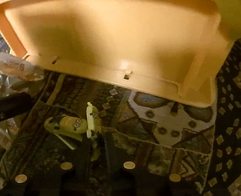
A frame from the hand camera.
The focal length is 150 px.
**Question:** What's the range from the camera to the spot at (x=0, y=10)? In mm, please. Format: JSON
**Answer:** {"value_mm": 110}

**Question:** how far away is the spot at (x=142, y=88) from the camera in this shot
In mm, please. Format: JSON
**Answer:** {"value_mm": 150}

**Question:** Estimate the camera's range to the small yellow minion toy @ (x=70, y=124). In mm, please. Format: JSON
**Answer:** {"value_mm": 116}

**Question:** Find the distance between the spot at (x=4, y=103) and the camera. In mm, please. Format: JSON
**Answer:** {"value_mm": 87}

